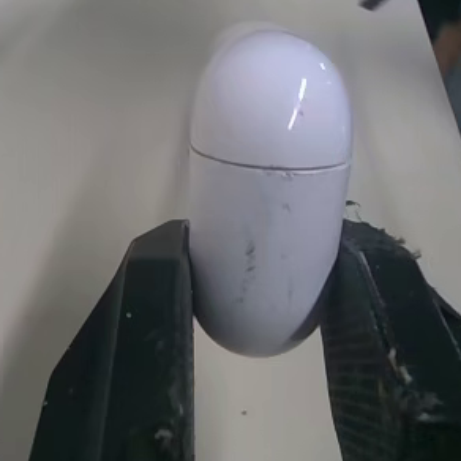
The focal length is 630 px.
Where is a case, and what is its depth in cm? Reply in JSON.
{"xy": [269, 190], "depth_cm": 7.3}
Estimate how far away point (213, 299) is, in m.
0.080
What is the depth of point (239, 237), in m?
0.076
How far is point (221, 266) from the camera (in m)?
0.078
